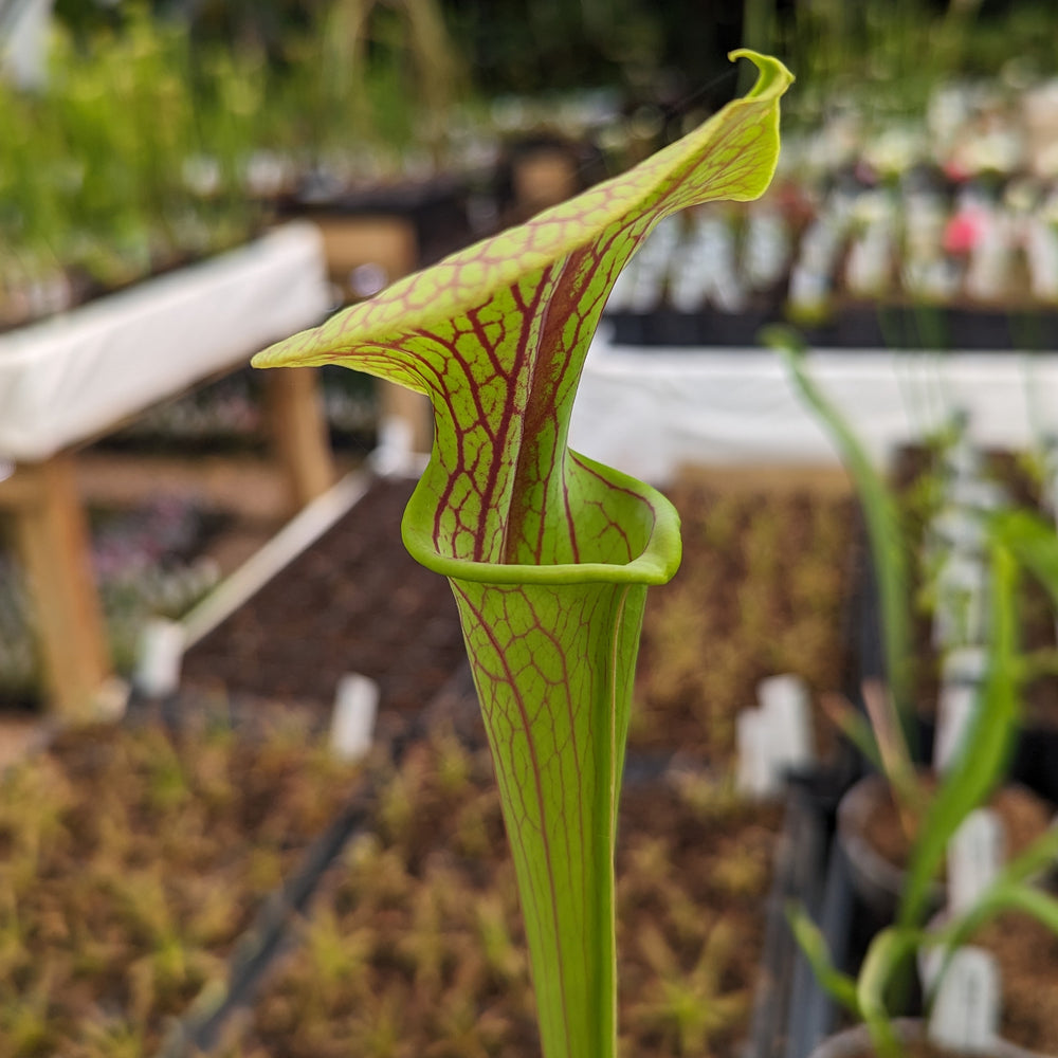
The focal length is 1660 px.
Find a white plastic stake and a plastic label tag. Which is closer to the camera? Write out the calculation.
White plastic stake: at (773, 735), depth ~ 76.1 cm
Plastic label tag: at (974, 858), depth ~ 64.8 cm
Comparison: 64.8 < 76.1
Answer: plastic label tag
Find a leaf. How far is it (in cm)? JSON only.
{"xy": [876, 527], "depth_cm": 65.8}
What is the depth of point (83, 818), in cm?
78.9
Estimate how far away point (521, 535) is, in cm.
40.8
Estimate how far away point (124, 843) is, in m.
0.76
